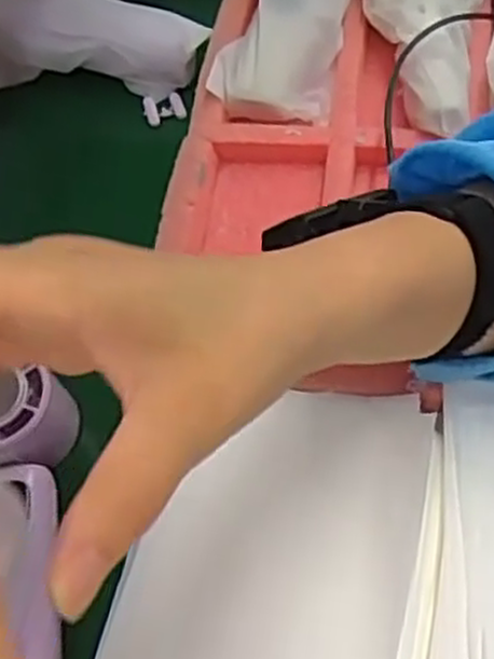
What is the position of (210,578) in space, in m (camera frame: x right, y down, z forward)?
(-0.015, 0.105, 0.360)

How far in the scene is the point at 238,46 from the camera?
1.691ft

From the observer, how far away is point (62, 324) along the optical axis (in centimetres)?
21.7

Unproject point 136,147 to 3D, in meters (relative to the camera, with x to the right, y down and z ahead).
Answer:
(-0.084, -0.141, 0.631)

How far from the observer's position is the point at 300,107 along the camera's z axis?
1.650 ft

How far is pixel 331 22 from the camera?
0.508m

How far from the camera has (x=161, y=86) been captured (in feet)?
1.851

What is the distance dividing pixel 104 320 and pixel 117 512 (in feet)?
0.161

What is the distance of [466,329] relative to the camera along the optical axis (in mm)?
326

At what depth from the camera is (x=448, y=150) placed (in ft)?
1.132

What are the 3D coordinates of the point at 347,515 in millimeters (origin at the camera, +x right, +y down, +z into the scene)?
(45, 82, 372)

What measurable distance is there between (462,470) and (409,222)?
11.6 centimetres

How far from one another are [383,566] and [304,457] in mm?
58

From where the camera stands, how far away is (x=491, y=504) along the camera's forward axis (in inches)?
14.07

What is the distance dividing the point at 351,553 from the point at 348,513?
0.017 meters

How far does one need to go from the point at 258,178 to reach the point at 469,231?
0.674 feet

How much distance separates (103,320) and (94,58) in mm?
381

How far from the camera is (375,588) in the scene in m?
0.359
